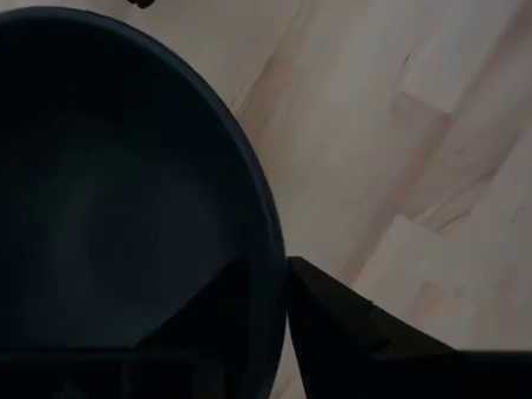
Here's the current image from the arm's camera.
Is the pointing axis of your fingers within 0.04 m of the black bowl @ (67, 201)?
No
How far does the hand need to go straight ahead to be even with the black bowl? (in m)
0.065 m
